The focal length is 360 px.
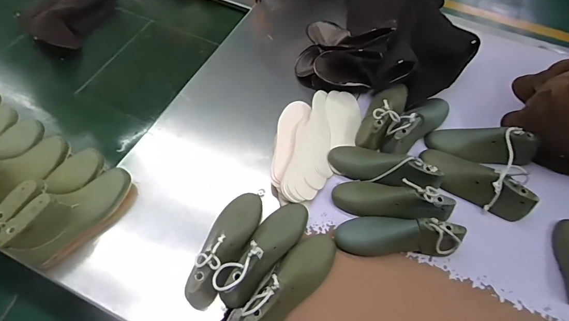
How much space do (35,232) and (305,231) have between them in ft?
1.682

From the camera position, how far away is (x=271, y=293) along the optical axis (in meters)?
0.598

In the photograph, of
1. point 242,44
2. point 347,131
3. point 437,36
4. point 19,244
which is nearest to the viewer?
point 19,244

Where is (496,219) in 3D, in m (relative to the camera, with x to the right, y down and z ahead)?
(0.440, 0.123, 0.751)

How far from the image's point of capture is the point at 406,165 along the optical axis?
750 millimetres

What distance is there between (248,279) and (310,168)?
0.286 meters

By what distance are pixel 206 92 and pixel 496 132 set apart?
0.695 metres

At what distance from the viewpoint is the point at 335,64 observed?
895 millimetres

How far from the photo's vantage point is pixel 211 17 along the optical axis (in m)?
1.255

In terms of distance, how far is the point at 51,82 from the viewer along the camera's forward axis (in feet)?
3.769

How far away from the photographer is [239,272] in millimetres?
628

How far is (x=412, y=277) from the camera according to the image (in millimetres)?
681

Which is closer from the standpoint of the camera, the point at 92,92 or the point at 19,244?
the point at 19,244

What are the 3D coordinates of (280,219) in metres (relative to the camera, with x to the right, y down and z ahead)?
(-0.009, 0.119, 0.724)

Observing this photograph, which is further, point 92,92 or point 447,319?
point 92,92

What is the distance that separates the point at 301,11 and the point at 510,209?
892 millimetres

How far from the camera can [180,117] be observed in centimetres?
91.8

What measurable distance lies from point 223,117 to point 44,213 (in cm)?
45.0

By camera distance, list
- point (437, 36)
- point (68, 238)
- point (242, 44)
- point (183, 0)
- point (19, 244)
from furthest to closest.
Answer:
point (183, 0)
point (242, 44)
point (437, 36)
point (68, 238)
point (19, 244)

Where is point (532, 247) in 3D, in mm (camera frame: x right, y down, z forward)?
(493, 173, 723)

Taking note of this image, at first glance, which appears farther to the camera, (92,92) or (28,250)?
(92,92)

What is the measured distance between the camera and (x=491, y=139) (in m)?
0.786

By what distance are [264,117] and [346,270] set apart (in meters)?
0.431
